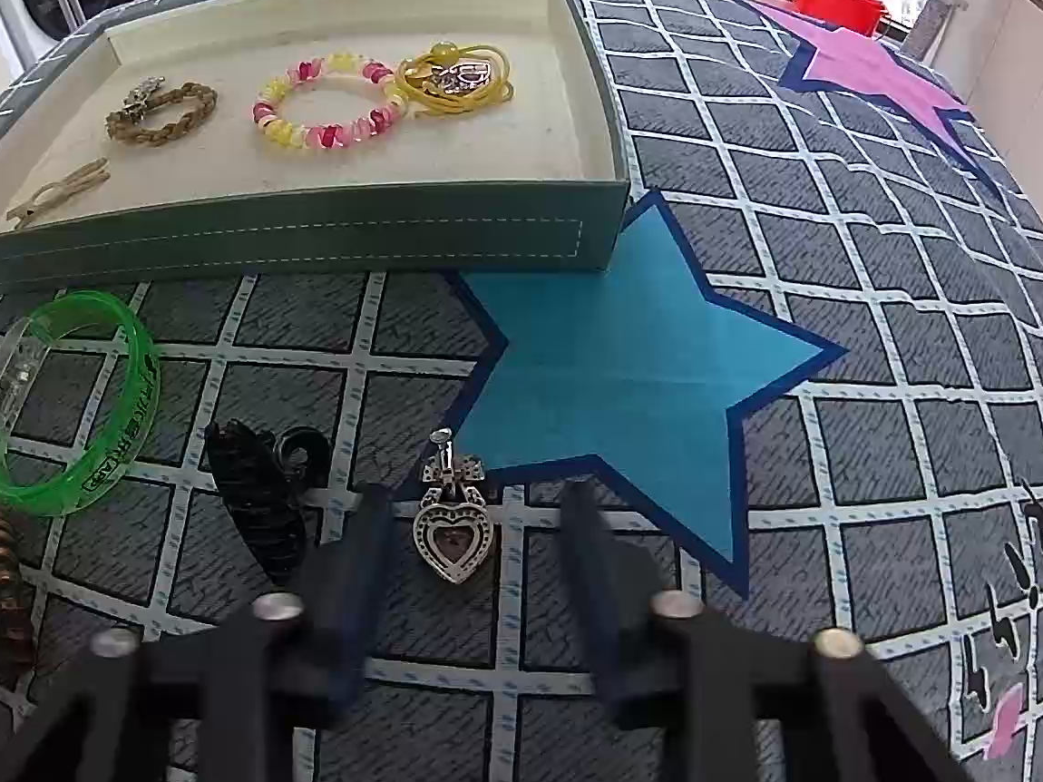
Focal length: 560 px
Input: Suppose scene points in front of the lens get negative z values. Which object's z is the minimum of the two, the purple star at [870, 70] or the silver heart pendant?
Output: The purple star
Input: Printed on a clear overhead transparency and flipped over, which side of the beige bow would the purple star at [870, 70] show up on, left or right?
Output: Left
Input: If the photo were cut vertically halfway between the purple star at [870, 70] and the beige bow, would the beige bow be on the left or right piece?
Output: Left
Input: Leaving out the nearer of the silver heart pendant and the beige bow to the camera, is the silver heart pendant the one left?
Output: No
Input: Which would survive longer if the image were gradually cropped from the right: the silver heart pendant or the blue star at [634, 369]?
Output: The silver heart pendant
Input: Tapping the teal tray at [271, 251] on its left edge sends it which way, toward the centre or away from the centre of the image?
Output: Toward the centre
